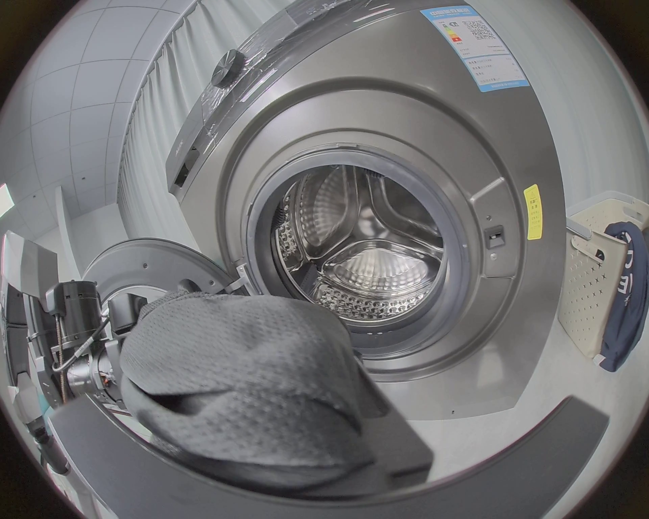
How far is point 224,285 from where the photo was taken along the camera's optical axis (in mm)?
288

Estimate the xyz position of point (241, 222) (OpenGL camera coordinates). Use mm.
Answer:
(-134, 61, -267)

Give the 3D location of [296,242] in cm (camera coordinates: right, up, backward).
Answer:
(-9.5, 5.9, -59.8)

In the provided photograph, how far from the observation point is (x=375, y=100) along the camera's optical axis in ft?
0.42

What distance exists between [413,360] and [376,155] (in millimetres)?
294

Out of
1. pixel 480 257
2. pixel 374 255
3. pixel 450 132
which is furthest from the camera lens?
pixel 374 255

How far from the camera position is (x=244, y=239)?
27.5cm

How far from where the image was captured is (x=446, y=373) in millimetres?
218

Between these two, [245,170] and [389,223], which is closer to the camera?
[245,170]

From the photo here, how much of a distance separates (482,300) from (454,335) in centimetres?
6.6

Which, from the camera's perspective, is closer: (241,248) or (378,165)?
(378,165)

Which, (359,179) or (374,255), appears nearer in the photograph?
(359,179)

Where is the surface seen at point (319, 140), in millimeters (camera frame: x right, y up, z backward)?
(-5, 130, -169)

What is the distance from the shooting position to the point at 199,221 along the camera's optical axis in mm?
305

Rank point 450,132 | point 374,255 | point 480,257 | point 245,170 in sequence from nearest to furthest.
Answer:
point 450,132 → point 480,257 → point 245,170 → point 374,255

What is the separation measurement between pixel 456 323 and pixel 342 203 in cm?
39.4

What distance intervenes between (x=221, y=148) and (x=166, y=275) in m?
0.23

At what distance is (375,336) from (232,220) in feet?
1.07

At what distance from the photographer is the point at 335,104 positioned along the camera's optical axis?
143 millimetres

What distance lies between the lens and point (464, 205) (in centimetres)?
13.9

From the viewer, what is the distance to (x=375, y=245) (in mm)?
492

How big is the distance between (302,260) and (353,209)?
254 millimetres

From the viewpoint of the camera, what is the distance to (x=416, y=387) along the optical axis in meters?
0.26
